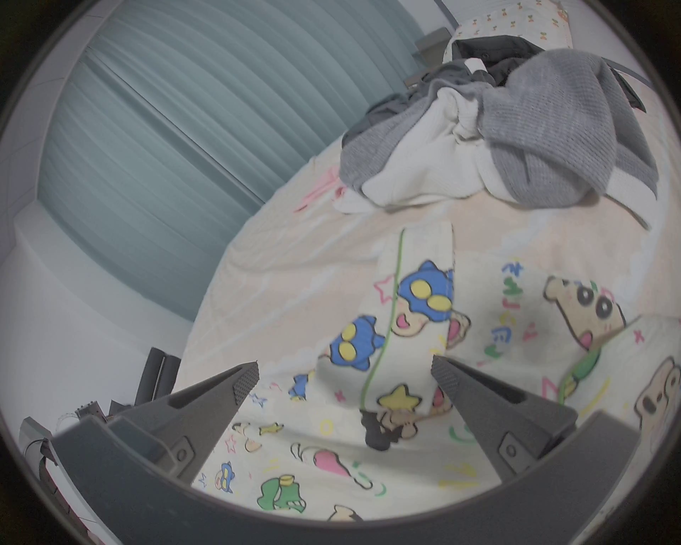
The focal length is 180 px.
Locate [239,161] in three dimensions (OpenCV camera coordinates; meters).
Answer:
(-0.645, -0.709, 0.972)

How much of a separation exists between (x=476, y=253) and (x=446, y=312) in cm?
4.7

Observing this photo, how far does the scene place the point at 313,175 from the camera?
579 mm

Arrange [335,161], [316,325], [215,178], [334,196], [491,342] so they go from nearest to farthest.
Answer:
[491,342] → [316,325] → [334,196] → [335,161] → [215,178]

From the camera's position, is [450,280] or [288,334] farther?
[288,334]

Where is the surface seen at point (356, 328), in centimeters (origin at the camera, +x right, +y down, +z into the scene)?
(1.1, 3.9, 12.6)

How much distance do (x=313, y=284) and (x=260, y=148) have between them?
1.184 meters

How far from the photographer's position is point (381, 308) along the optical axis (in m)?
0.123

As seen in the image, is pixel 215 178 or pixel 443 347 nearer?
pixel 443 347

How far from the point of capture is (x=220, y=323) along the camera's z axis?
378mm

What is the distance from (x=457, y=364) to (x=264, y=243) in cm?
48.4

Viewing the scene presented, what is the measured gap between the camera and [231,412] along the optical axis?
60mm

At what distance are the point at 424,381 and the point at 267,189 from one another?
133.0cm

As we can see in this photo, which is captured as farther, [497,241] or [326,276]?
[326,276]

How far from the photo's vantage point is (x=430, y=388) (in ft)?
0.232

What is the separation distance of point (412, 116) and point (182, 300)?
2250mm

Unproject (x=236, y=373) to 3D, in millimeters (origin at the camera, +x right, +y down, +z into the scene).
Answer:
(-48, 46, 71)

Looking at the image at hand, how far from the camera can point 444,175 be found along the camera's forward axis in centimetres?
13.8

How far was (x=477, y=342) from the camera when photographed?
0.243 feet

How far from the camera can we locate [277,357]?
7.21 inches

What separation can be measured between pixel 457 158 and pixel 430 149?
2.6 centimetres

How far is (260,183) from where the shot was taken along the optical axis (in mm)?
1092

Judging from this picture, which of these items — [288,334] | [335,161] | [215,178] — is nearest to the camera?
[288,334]
